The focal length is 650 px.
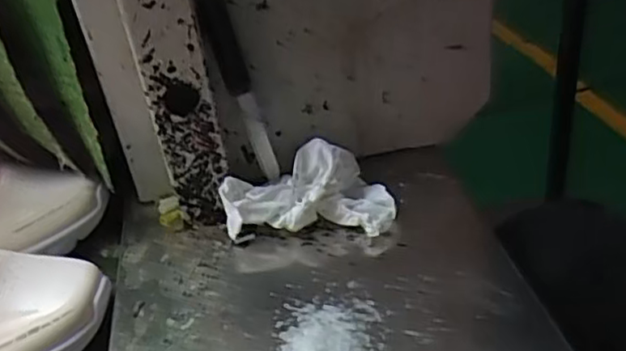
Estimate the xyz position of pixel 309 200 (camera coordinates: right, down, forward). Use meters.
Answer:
(-0.002, 0.016, 0.415)

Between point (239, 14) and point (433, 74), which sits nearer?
point (239, 14)

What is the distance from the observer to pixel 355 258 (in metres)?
0.405

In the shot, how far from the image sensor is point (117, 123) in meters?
0.445

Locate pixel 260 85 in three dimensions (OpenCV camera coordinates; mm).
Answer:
(-36, -61, 443)

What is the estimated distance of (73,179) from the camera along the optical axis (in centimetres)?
47.6

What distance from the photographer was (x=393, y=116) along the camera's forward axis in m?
0.480

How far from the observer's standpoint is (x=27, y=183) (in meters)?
0.472

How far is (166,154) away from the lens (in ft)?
1.371

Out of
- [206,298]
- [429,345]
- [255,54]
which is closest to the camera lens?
[429,345]

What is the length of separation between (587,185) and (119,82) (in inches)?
54.88

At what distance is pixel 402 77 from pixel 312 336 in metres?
0.205

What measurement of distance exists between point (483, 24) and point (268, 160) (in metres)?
0.176

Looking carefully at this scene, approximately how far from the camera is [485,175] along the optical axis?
1.480 metres

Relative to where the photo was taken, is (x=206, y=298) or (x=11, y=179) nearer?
(x=206, y=298)

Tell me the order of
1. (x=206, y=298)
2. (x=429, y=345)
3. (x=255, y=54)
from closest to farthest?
1. (x=429, y=345)
2. (x=206, y=298)
3. (x=255, y=54)

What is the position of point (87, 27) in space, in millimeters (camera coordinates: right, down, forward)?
(-141, -92, 407)

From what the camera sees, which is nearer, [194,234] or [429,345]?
[429,345]

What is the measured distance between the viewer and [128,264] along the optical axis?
42.2 centimetres

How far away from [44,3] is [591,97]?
1.797m

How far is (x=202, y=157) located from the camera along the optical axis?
1.384 feet

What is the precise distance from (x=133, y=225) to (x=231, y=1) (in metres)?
0.174

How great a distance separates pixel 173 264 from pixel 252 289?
61 millimetres
